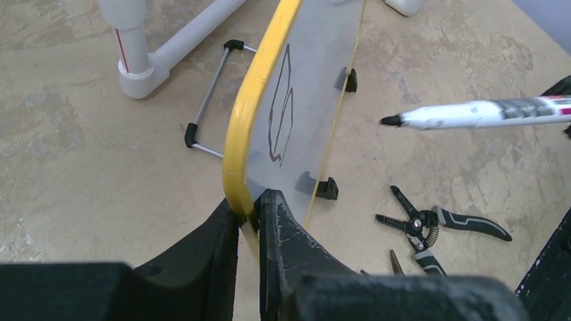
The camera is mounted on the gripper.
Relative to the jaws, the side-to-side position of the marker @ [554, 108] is 108 millimetres right.
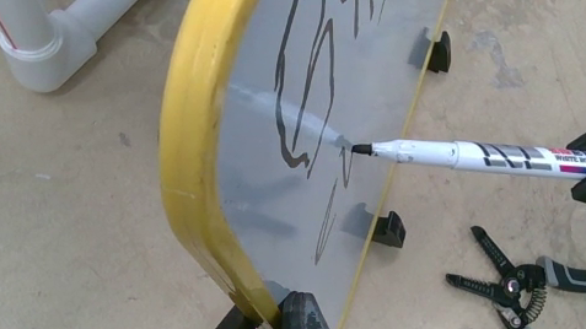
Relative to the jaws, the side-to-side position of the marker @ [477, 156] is 65 millimetres right.
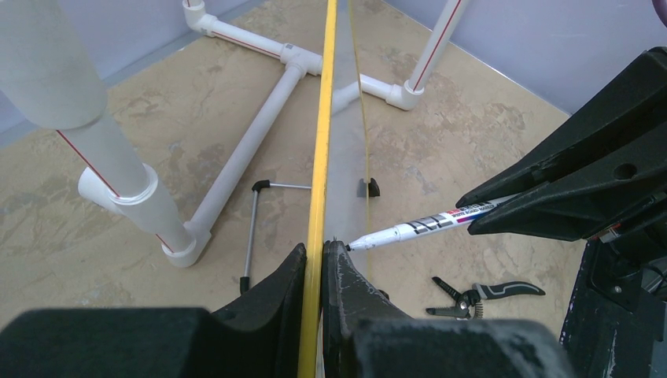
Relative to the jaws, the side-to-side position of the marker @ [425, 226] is 57 millimetres right.
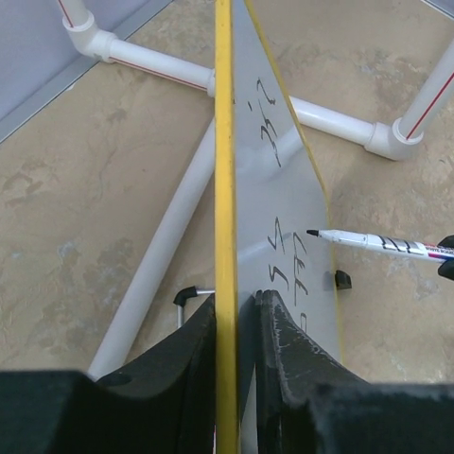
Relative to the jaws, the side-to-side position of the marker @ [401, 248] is 88 millimetres right.
